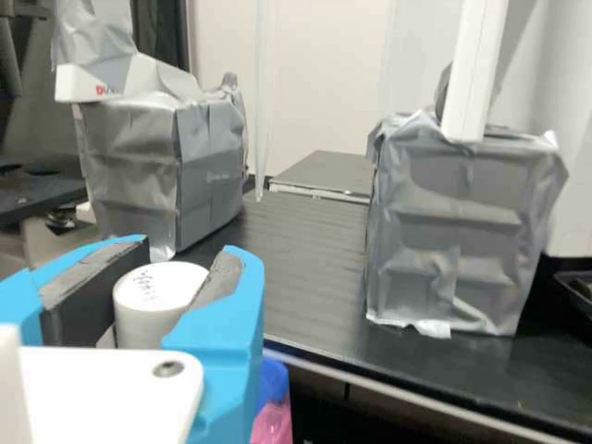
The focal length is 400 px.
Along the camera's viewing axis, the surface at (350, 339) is 23.0 centimetres out.
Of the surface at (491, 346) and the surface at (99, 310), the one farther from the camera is the surface at (491, 346).
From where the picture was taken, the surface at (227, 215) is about 37.3 centimetres away.
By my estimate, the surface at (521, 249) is 22.0 centimetres from the camera.
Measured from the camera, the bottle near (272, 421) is 20.3 centimetres away.
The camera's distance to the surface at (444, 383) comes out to 20.1 centimetres.
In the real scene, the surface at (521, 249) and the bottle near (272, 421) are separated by 15.9 centimetres, point to point.
